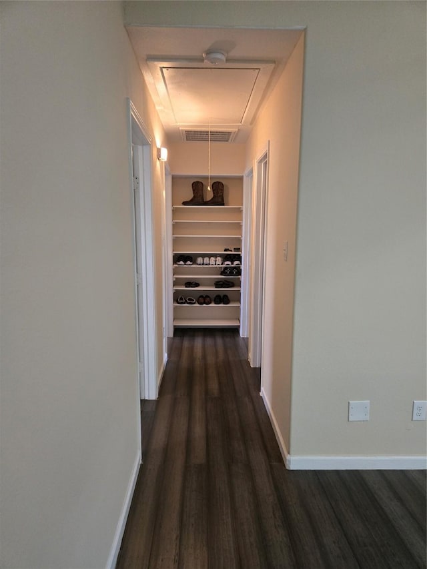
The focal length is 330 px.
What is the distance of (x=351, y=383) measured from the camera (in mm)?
2045

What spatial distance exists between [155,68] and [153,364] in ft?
7.39

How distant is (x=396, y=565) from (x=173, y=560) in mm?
998

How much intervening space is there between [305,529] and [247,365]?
2094mm

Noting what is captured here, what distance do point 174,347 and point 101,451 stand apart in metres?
2.93

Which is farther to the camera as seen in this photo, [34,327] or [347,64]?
[347,64]

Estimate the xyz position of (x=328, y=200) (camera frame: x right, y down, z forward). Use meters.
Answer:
(0.65, -0.47, 1.88)

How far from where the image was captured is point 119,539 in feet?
5.09

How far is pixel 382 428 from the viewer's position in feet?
6.86

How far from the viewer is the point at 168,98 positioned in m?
2.78

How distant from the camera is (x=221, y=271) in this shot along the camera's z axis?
4.95m

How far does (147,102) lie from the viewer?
251 centimetres

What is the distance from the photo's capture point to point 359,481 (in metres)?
2.00

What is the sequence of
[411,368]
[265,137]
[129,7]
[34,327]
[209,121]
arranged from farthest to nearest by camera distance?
[209,121], [265,137], [411,368], [129,7], [34,327]

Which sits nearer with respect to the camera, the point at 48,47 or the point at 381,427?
the point at 48,47

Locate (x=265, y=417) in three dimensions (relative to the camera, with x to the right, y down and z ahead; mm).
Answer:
(415, 1071, 2682)

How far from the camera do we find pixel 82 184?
1.11 m

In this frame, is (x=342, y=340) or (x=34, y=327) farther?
(x=342, y=340)

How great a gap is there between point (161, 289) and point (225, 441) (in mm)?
1695

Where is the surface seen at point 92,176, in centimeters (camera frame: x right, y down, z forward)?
(-44, -40, 122)

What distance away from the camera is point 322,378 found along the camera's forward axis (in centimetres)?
203

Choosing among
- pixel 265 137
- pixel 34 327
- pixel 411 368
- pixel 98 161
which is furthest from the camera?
pixel 265 137

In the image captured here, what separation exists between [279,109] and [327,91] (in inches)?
23.8
